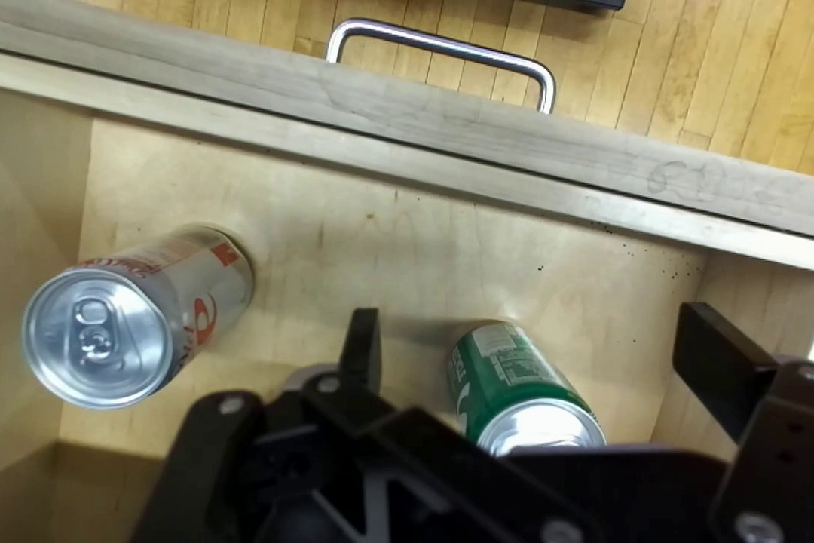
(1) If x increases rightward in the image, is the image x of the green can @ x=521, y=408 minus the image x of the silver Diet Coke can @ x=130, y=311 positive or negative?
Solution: positive
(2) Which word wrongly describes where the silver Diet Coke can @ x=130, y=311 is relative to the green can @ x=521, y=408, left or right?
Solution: right
